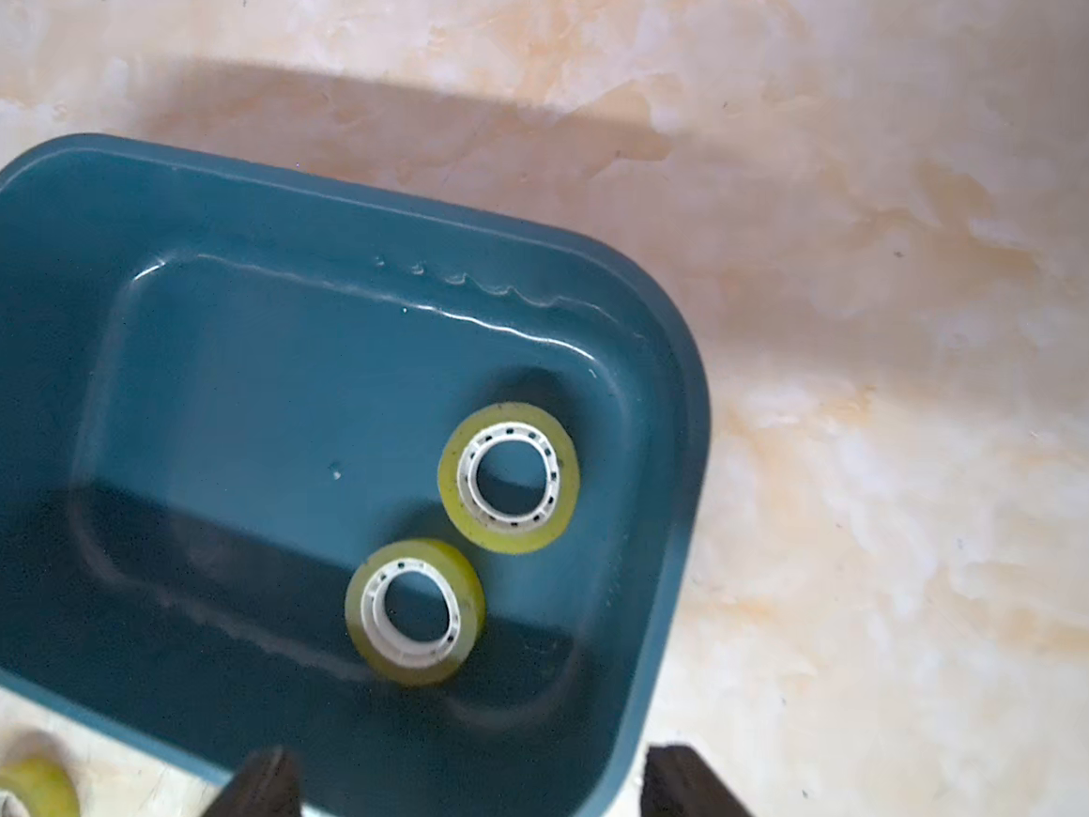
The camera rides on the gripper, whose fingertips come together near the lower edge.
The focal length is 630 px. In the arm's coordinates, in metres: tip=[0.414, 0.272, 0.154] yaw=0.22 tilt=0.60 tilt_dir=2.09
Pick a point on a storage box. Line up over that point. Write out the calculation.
Storage box: at (237, 357)
Spot straight below the gripper: (536, 638)
Offset right in the picture ≈ -0.121 m
Offset up in the picture ≈ 0.102 m
Picture right, in the arm's axes = (cos(yaw), sin(yaw)) = (cos(0.22), sin(0.22)) = (0.976, 0.218)
Picture up, in the arm's axes = (-sin(yaw), cos(yaw)) = (-0.218, 0.976)
Move = offset right × picture right + offset up × picture up = -0.121 × (0.976, 0.218) + 0.102 × (-0.218, 0.976) = (-0.140, 0.073) m
Target = tip + move = (0.414, 0.272) + (-0.140, 0.073) = (0.274, 0.345) m
Length of the move = √((-0.140)² + 0.073²) = 0.158 m
Lined up before moving (within 0.02 m)? 0.158 ≥ 0.02, so no
